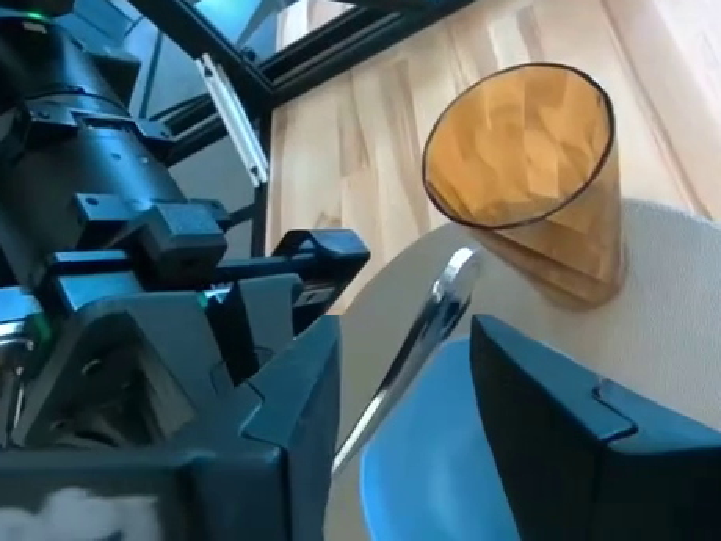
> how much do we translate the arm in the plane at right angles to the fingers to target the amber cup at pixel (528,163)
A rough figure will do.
8 cm right; 0 cm up.
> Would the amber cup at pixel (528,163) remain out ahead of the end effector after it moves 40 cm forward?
Nope.
